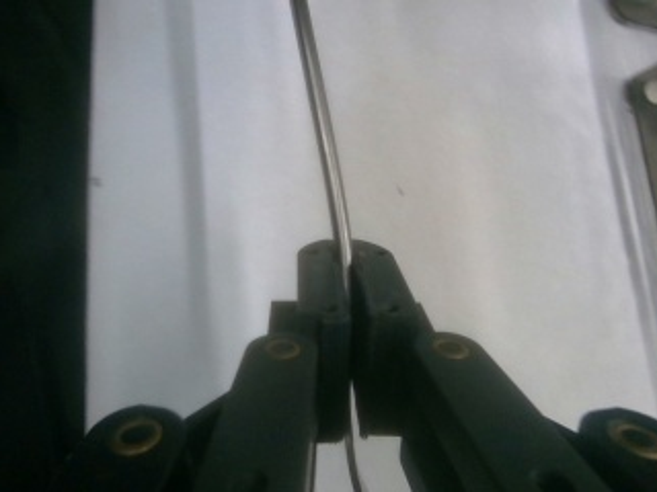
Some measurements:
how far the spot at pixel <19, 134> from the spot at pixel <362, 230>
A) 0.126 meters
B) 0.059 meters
A) 0.126 meters

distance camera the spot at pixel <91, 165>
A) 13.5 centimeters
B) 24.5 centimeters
A) 13.5 centimeters

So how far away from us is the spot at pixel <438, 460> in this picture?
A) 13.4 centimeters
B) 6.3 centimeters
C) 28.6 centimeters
B) 6.3 centimeters

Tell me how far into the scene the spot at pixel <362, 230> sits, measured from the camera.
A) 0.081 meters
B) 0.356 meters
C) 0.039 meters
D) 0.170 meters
D) 0.170 meters

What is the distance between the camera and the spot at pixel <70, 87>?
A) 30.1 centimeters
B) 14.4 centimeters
B) 14.4 centimeters

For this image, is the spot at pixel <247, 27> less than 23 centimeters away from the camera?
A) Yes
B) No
A) Yes

